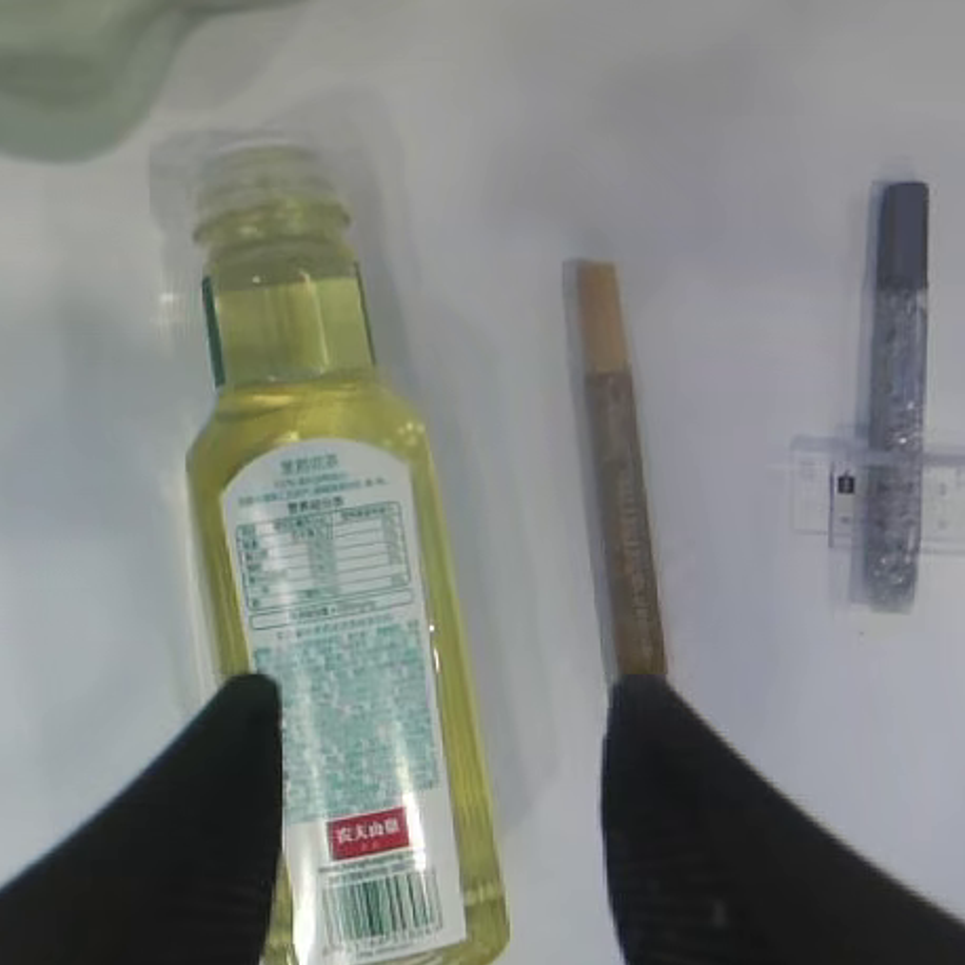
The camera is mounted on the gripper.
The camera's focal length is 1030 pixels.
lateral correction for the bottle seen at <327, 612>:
left
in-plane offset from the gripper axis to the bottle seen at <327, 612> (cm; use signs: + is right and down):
[-2, 4]
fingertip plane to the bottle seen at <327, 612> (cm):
10
